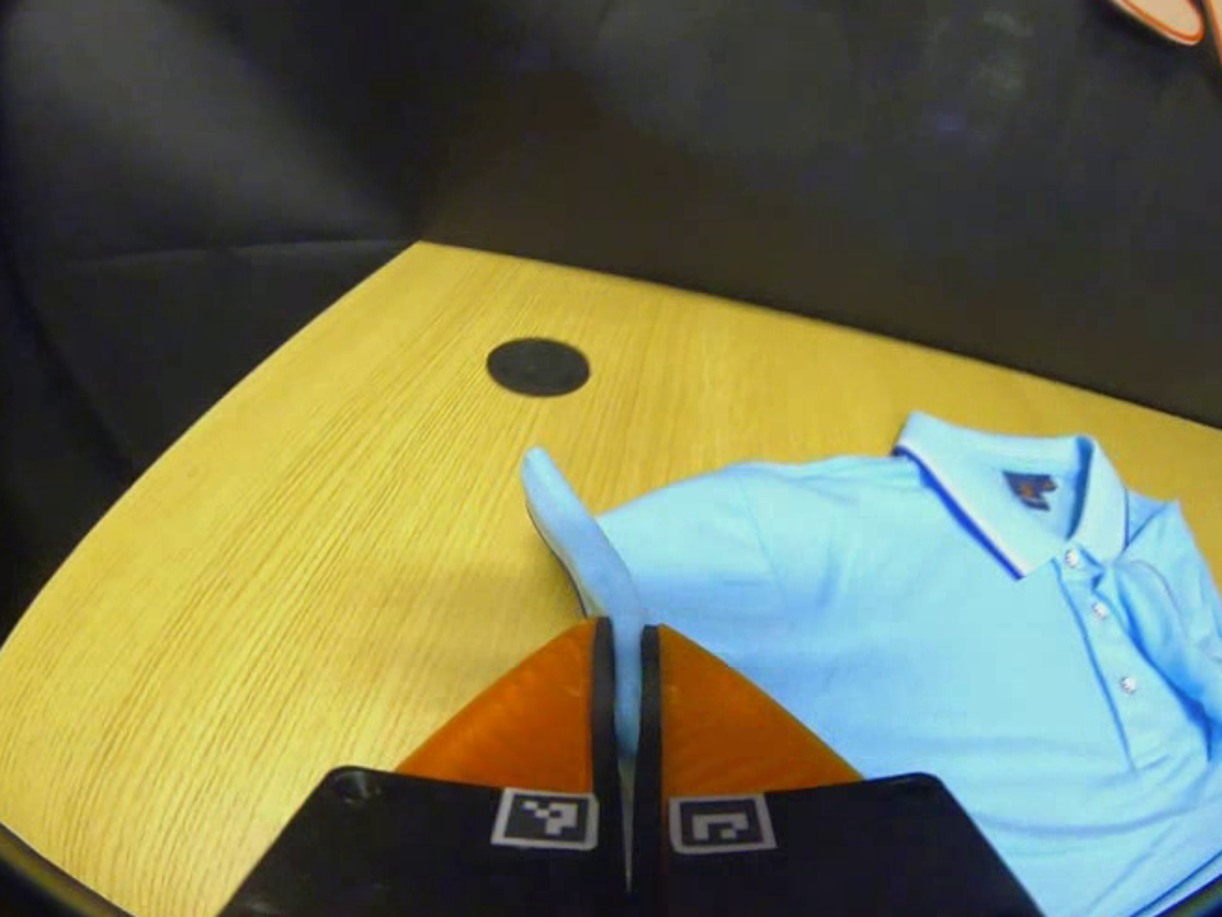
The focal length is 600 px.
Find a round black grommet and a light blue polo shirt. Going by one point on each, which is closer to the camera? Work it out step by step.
Round black grommet: at (539, 366), depth ~ 29.5 cm
Light blue polo shirt: at (993, 645), depth ~ 19.3 cm
Comparison: 19.3 < 29.5
Closer to the camera: light blue polo shirt
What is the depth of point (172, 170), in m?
0.29
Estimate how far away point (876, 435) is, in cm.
30.2
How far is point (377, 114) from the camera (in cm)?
31.8
